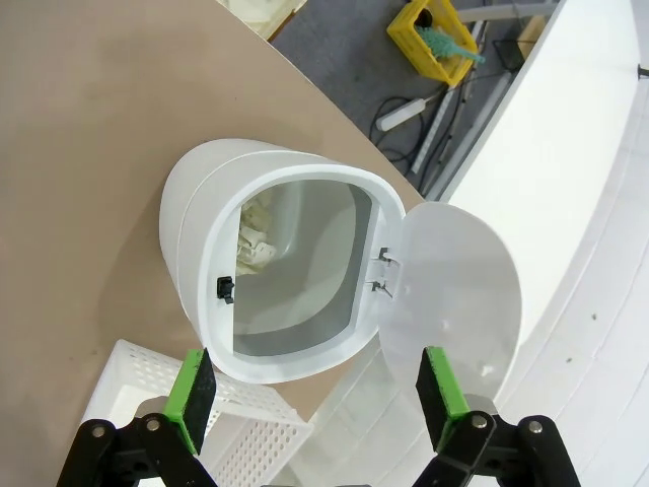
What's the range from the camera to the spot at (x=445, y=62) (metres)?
about 1.40 m
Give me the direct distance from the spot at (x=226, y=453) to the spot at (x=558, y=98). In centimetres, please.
about 78 cm
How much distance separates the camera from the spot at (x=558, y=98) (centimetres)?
about 54 cm
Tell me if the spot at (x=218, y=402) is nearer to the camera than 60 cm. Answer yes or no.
yes
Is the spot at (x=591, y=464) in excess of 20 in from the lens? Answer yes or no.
yes
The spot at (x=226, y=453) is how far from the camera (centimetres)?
about 40 cm
